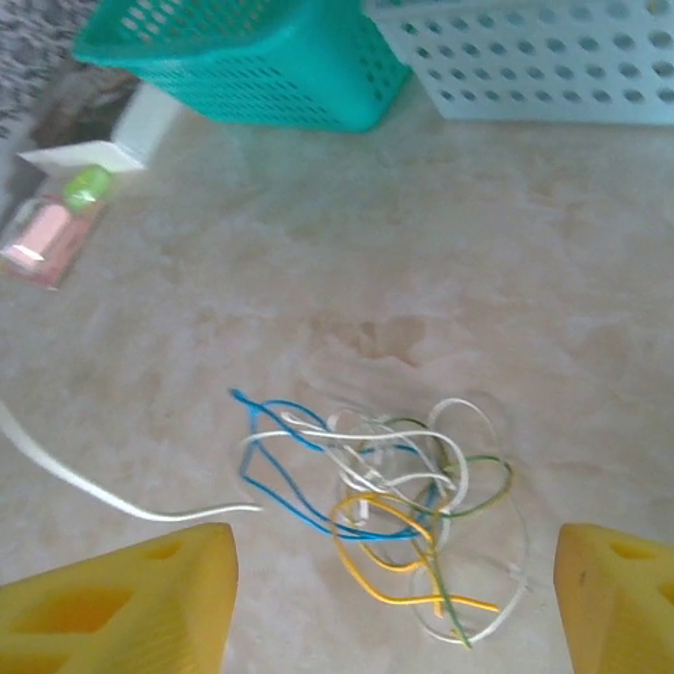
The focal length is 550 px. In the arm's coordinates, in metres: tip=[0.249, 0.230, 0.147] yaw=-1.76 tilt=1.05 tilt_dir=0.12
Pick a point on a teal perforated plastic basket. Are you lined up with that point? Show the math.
Teal perforated plastic basket: pixel (311, 63)
Going straight down, the gripper lands at: (571, 607)
Gap right in the image ≈ -0.078 m
Gap up in the image ≈ 0.264 m
Image right, in the arm's axes = (cos(yaw), sin(yaw)) = (cos(-1.76), sin(-1.76)) = (-0.188, -0.982)
Image up, in the arm's axes = (-sin(yaw), cos(yaw)) = (0.982, -0.188)
Move = gap right · image right + gap up · image up = -0.078 · (-0.188, -0.982) + 0.264 · (0.982, -0.188) = (0.274, 0.027) m
Goal = tip + move = (0.249, 0.230) + (0.274, 0.027) = (0.523, 0.257) m
Distance to move = √(0.274² + 0.027²) = 0.275 m
Lined up (within 0.02 m)? 0.275 ≥ 0.02, so no
